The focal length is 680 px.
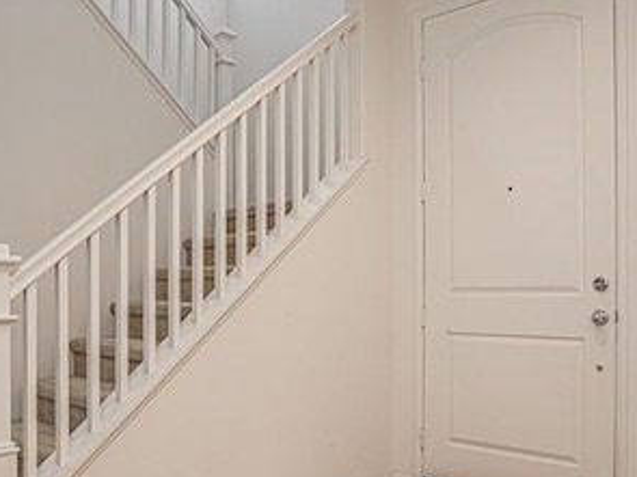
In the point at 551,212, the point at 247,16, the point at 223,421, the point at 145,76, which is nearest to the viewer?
the point at 223,421

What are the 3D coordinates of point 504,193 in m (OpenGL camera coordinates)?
(0.81, 0.20, -3.16)

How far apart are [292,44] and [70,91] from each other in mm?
1887

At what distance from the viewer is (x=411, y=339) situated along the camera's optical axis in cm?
340

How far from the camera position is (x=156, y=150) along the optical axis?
3.79 m

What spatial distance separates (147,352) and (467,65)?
2.02m

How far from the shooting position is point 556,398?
297 cm

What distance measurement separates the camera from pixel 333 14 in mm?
4553

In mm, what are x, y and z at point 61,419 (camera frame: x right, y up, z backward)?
(-814, -575, -2031)

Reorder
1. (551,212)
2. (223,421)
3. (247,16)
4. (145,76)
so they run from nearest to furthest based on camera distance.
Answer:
(223,421) < (551,212) < (145,76) < (247,16)

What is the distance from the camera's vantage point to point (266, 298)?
8.97ft

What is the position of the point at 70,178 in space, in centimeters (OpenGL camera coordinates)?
(-128, 31, -335)

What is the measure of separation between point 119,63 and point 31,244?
3.74ft

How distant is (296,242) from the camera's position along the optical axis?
292cm

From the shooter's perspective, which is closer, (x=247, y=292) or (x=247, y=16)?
(x=247, y=292)

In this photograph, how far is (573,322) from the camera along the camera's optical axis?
294 cm

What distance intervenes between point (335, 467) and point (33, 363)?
1.57 metres

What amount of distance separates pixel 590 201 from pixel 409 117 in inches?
38.1

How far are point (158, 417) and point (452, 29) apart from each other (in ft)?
7.44

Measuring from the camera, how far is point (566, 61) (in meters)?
3.02

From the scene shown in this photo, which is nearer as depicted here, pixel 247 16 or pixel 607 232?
pixel 607 232

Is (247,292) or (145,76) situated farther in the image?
(145,76)

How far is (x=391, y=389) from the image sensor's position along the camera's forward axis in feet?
11.2
